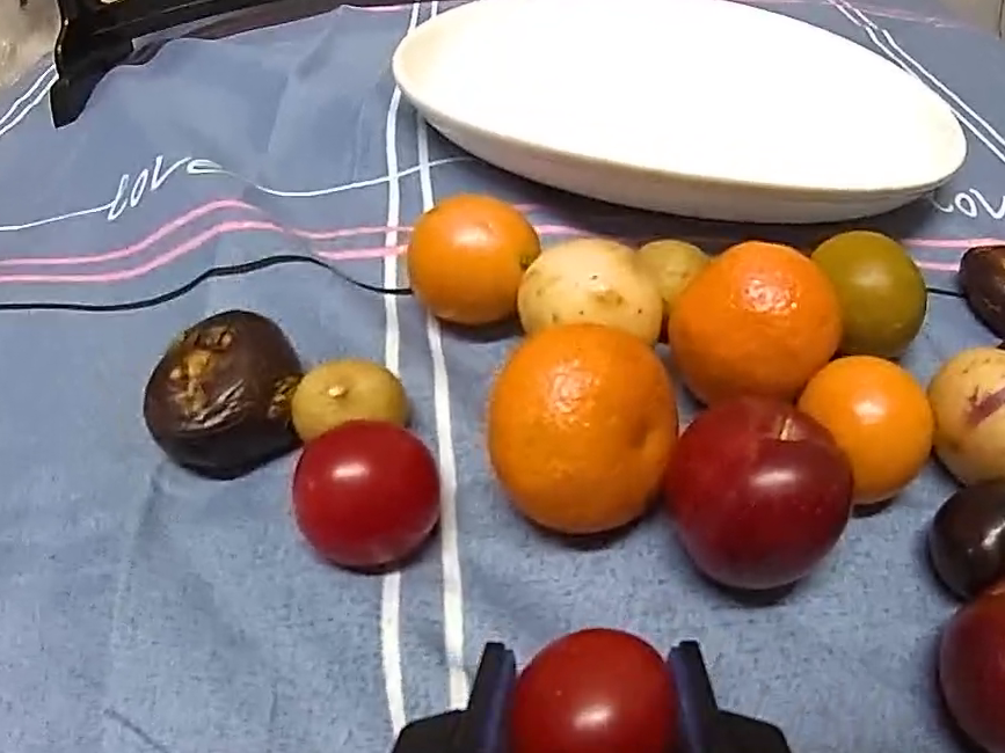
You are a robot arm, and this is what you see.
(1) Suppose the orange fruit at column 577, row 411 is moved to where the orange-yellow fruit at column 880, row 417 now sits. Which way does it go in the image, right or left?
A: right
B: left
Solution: A
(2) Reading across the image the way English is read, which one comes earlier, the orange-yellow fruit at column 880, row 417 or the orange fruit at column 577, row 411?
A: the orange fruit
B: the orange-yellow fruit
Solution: A
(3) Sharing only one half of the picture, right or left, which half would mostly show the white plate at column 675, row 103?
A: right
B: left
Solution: A
